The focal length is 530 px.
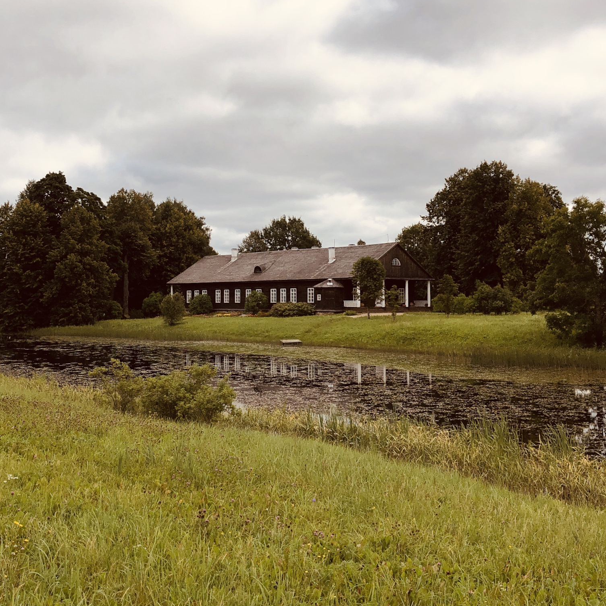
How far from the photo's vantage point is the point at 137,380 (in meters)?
12.4

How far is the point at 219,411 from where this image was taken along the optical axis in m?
11.3

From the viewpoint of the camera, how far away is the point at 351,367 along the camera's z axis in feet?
75.1

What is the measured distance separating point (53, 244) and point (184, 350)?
861 inches

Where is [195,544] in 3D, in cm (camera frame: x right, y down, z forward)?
(-72, 161, 357)

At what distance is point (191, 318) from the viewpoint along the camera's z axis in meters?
43.5

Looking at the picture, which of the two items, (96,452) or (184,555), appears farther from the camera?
(96,452)

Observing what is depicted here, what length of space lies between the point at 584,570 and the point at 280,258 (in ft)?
157

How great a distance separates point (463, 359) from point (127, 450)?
2018 centimetres

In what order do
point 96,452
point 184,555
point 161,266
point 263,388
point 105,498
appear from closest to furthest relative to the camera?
1. point 184,555
2. point 105,498
3. point 96,452
4. point 263,388
5. point 161,266

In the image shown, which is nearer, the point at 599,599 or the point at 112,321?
the point at 599,599

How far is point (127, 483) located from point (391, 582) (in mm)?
2719

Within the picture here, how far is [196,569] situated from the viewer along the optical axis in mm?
3145

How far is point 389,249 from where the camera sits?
146 feet

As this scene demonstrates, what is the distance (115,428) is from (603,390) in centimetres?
1557

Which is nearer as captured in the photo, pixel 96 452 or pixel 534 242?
pixel 96 452

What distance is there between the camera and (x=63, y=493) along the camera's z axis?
442 centimetres

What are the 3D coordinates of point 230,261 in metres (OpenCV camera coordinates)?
(-7.57, -4.28, 54.13)

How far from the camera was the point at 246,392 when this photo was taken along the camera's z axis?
54.6ft

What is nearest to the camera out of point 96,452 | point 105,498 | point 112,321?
point 105,498

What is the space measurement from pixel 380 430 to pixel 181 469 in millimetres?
5754

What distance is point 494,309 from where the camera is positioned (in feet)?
121

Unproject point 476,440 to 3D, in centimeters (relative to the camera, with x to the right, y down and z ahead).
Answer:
(326, 258, 1036)
